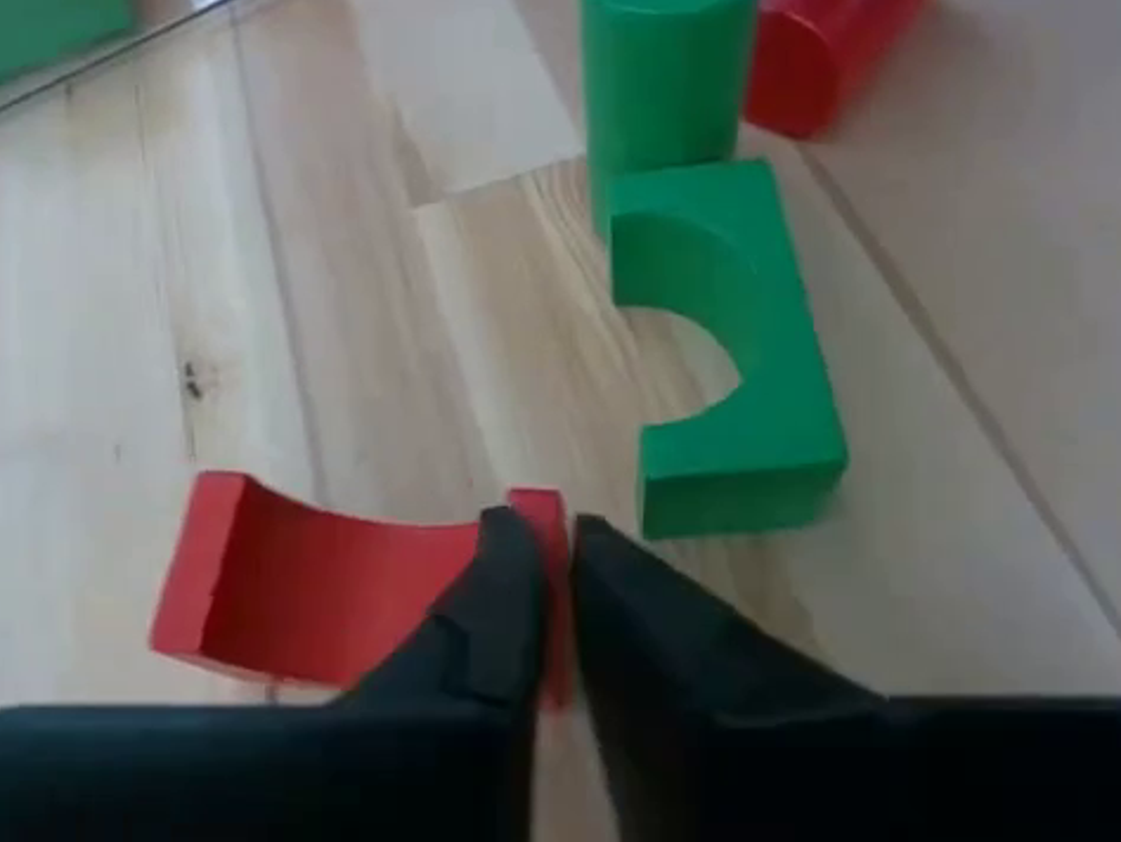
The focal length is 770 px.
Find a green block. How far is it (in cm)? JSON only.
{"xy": [743, 464], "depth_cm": 9.9}
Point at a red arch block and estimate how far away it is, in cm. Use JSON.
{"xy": [301, 585], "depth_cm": 10.5}
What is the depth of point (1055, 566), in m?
0.12
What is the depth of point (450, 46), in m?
0.17
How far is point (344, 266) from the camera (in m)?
0.15
